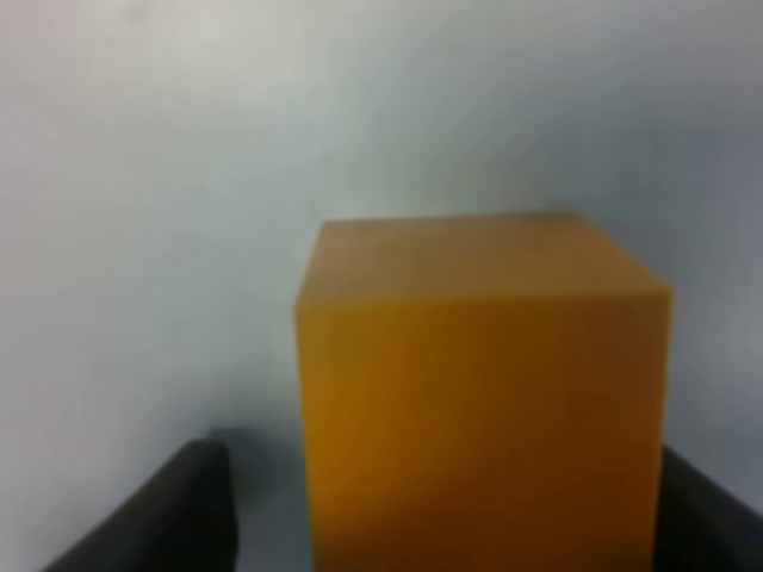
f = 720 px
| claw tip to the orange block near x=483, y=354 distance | 0.042 metres |
